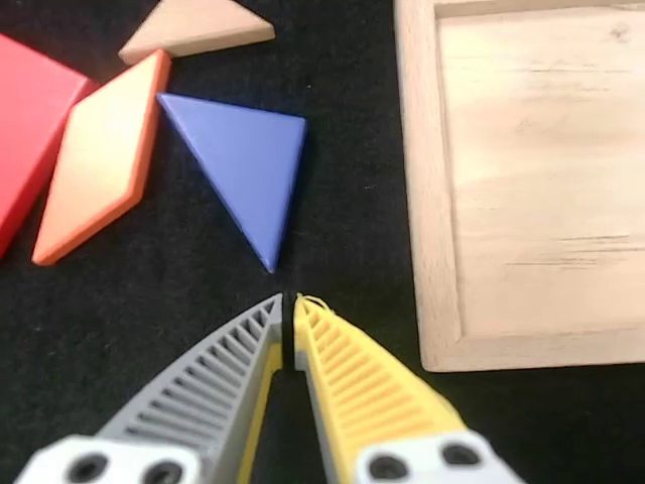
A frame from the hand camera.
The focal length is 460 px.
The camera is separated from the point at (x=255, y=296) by 14cm.
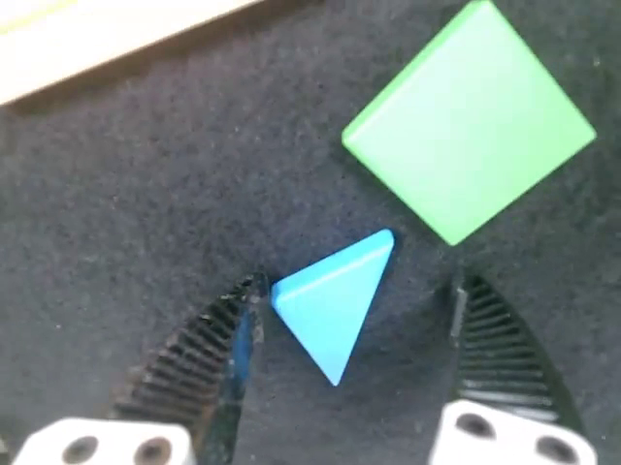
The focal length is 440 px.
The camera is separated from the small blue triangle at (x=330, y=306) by 11cm.
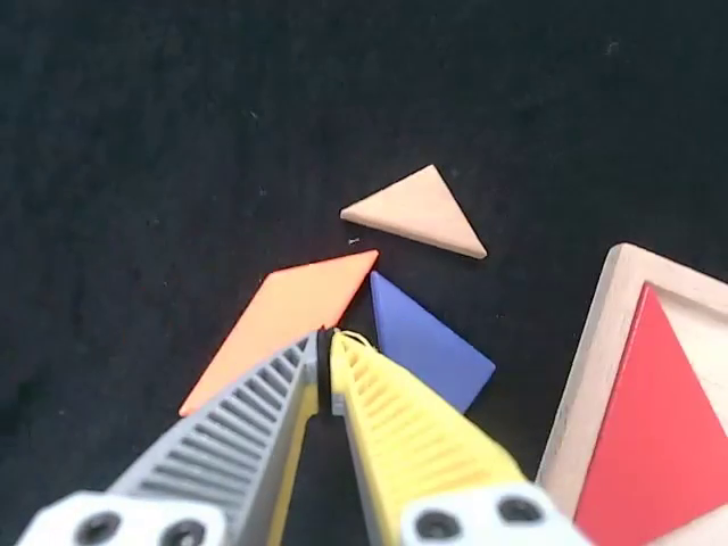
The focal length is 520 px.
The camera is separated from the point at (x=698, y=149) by 18cm.
